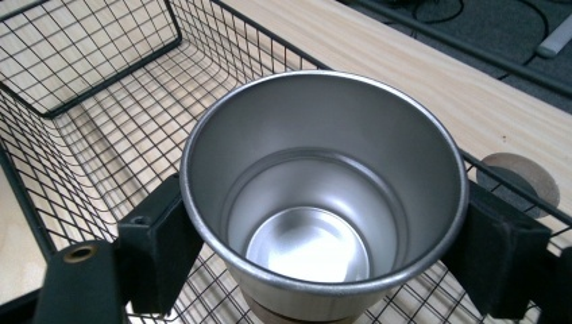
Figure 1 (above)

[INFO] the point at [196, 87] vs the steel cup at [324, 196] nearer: steel cup at [324, 196]
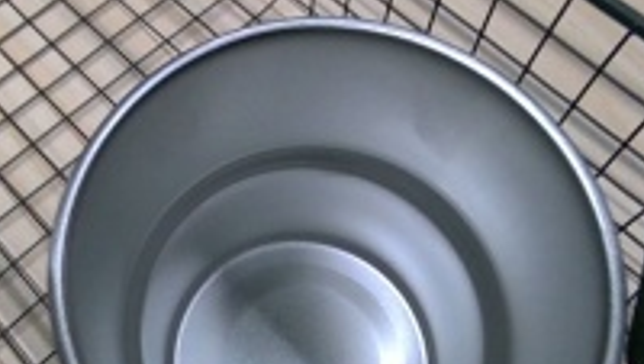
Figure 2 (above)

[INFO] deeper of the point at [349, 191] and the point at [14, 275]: point at [14, 275]
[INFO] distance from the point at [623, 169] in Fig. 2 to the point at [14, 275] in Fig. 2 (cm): 17.1
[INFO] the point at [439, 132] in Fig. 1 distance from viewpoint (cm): 7.8
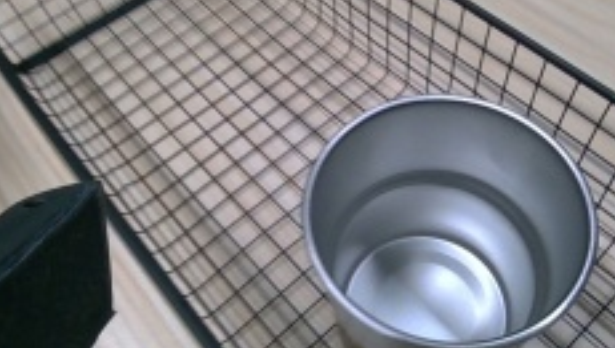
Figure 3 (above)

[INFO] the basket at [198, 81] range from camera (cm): 30.6
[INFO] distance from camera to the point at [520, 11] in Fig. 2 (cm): 22.5
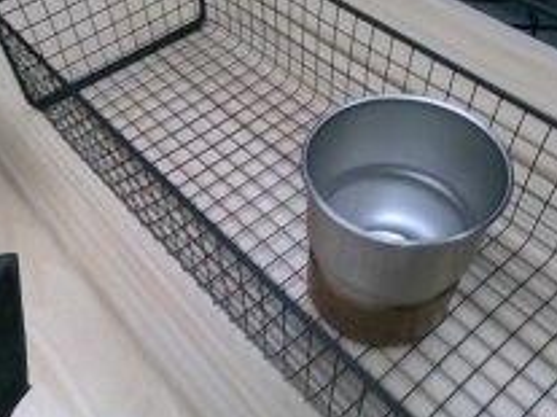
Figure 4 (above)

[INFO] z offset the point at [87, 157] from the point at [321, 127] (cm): 11.3
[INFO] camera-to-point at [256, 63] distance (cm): 41.1
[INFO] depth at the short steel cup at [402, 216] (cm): 27.1
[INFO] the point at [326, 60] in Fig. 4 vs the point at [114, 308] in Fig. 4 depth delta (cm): 12.5
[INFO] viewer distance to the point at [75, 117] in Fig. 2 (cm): 20.0
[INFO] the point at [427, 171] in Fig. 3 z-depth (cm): 20.3
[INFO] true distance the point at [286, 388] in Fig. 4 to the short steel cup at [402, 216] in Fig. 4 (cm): 9.4
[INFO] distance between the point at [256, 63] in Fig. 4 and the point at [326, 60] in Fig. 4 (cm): 4.8
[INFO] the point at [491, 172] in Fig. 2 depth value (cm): 12.1
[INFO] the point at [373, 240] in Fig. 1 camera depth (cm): 10.8
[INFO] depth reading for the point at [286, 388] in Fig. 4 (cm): 25.8
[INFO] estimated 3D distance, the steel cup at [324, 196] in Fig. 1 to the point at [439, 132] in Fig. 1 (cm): 5.5
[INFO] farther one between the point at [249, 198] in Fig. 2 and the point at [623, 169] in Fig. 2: point at [623, 169] in Fig. 2
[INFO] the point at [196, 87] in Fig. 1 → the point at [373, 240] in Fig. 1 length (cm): 21.4
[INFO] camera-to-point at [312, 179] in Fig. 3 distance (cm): 16.4
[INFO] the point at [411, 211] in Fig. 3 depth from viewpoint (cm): 22.0
